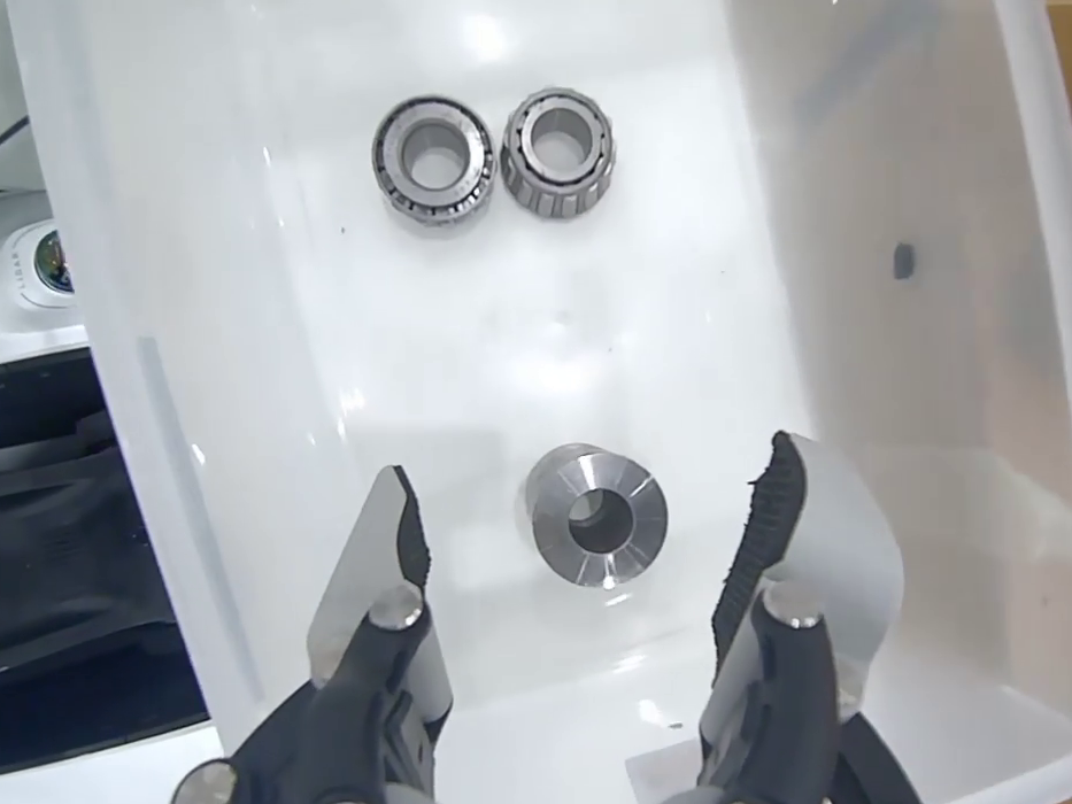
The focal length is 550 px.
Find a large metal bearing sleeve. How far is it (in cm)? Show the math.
Location: (550, 123)
Opposite edges: (502, 152), (614, 152)
Apparent size = 614 - 502 = 112 px
Actual size: about 3.6 cm
Distance from the camera = focal length * actual size / apparent size = 550 * 3.6 / 112 = 17.7 cm
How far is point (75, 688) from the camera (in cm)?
46.2
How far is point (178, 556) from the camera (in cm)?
9.7
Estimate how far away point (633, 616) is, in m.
0.21
